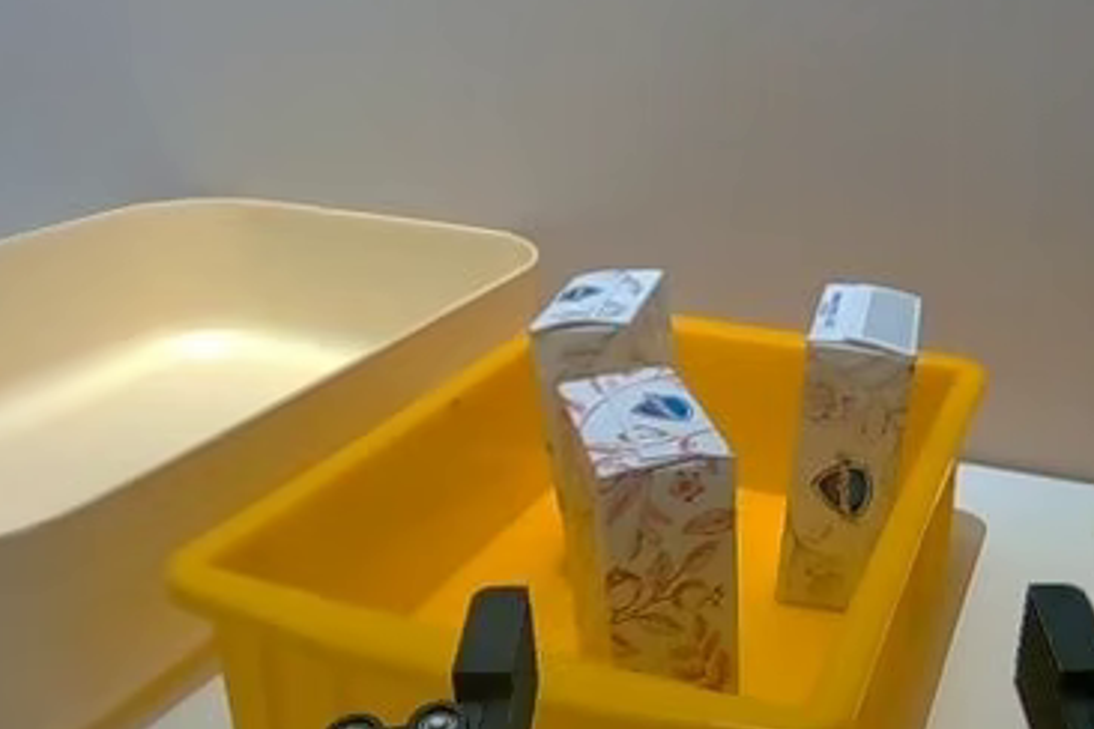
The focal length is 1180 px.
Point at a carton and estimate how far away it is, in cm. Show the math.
Pixel: (865, 336)
Endpoints: (828, 608), (869, 288)
Size in pixels = sqrt((869 - 828)^2 + (608 - 288)^2) = 323 px
Real size: about 11.2 cm
Depth = focal length * real size / size in pixels = 1180 * 11.2 / 323 = 40.9 cm
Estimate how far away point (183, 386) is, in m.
0.593
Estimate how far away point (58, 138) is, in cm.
67.0
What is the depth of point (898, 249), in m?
0.515
